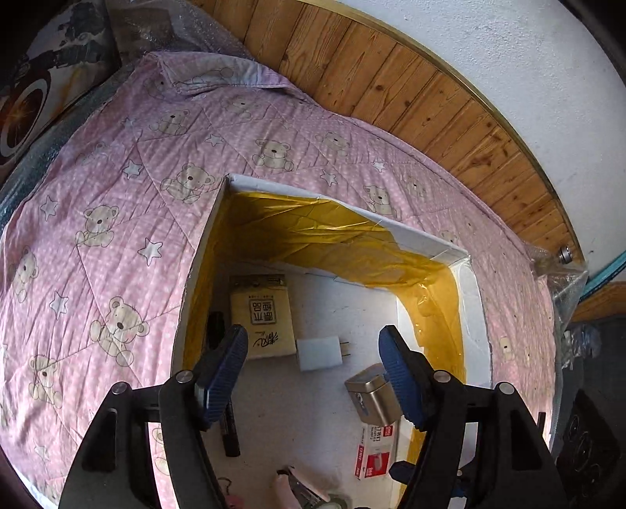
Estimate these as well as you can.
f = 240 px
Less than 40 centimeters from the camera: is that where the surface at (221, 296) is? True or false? True
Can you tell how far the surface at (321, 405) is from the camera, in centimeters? 20.8 centimeters
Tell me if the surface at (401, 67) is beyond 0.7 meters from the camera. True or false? False
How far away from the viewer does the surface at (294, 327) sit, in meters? 0.231 meters
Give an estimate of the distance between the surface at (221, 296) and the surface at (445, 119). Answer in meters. 0.523 meters
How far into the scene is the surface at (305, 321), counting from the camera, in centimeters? 23.8 centimeters
